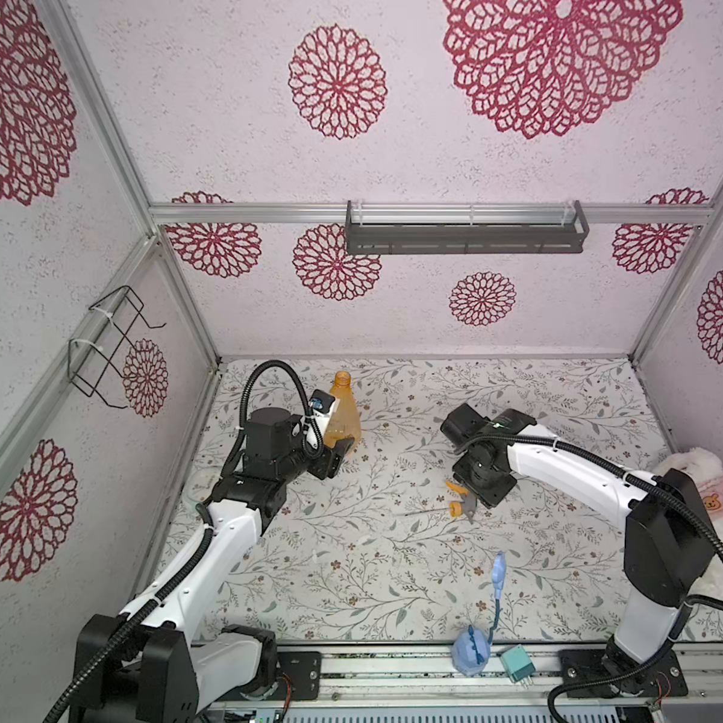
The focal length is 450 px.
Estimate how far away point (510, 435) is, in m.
0.619
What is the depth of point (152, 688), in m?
0.395
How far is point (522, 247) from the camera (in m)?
0.912
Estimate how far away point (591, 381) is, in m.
1.192
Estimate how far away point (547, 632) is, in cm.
80.1
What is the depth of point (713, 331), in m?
0.991
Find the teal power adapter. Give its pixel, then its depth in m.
(520, 668), 0.743 m
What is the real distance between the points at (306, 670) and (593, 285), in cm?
104.1
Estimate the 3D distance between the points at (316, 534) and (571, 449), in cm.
56.5
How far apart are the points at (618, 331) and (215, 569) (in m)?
1.151
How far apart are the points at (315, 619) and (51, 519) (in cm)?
46.3
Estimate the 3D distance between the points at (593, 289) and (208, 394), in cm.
104.2
